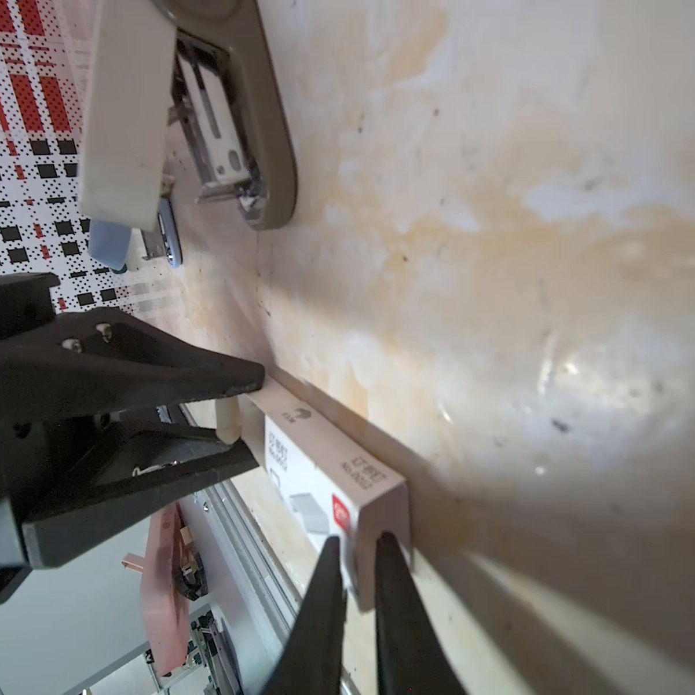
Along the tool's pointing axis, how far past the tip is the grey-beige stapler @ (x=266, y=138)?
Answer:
Around 50 mm to go.
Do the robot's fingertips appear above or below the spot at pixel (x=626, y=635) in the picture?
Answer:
In the picture, the robot's fingertips are above the spot at pixel (x=626, y=635).
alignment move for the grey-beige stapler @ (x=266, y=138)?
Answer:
Slide 21 mm left and 86 mm up.
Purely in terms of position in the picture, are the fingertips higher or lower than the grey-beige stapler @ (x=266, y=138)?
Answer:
The fingertips are lower in the picture.
